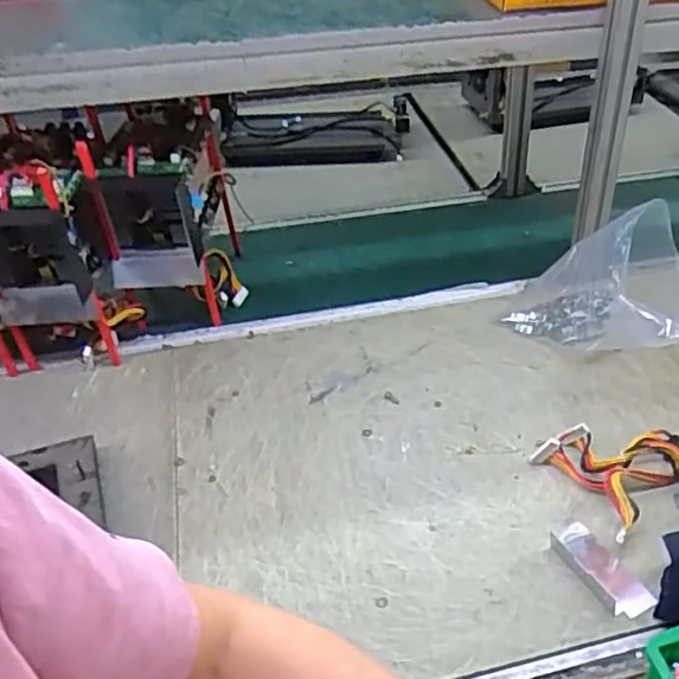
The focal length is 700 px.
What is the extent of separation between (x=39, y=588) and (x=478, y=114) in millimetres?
1630

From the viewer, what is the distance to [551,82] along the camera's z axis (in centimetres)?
174.6

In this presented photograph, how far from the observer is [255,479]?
87.2 centimetres

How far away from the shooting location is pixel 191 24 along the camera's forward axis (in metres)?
0.93

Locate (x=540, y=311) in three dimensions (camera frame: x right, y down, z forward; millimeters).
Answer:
(316, -42, 1072)

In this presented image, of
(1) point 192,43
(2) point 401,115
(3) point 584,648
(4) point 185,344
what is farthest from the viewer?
(2) point 401,115

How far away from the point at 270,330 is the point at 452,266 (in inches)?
13.51

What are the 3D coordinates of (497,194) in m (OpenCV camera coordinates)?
(0.323, -0.287, 1.424)

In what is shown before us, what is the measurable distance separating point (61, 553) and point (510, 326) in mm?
869

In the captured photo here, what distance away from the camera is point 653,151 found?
1.57 m

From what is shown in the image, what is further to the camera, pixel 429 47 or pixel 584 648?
pixel 429 47

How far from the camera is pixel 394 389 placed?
976 mm

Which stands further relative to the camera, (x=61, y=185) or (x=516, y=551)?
(x=61, y=185)

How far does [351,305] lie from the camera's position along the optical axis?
3.719ft

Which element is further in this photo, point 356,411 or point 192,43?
point 356,411

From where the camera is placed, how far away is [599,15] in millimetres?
950

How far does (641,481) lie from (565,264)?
1.116ft

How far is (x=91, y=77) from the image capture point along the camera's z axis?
877mm

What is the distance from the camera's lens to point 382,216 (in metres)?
1.40

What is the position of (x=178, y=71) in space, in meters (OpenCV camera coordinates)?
(-0.178, -0.303, 0.876)

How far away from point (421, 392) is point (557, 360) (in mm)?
214

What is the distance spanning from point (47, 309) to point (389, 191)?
0.72 metres

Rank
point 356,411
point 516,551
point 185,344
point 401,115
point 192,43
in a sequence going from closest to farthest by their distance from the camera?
point 516,551 < point 192,43 < point 356,411 < point 185,344 < point 401,115
